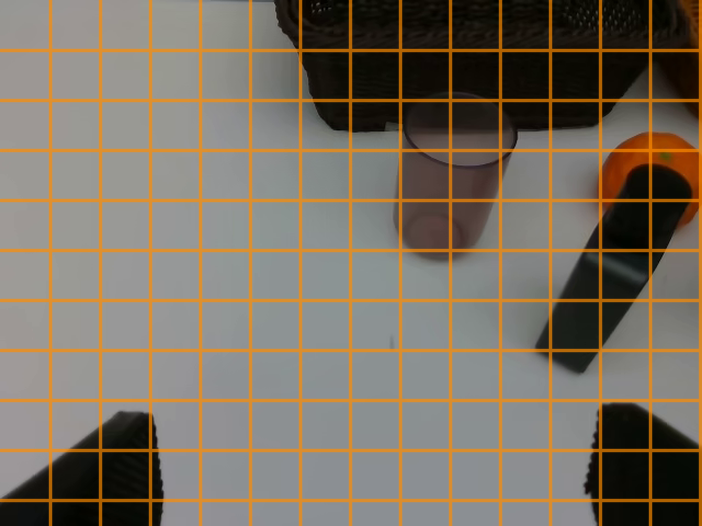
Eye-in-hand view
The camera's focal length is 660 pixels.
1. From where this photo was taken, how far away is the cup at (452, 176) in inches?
15.2 in
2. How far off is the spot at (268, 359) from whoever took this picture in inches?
16.0 in
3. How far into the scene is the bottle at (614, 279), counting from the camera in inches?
13.3 in
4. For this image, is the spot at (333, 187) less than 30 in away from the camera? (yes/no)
yes
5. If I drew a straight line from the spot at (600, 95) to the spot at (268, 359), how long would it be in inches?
12.4 in
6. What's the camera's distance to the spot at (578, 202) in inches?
19.7 in
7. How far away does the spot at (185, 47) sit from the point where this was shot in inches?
22.9 in
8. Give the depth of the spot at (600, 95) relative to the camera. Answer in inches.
19.7 in
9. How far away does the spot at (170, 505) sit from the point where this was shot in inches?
13.8 in
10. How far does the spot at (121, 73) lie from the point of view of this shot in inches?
21.8 in
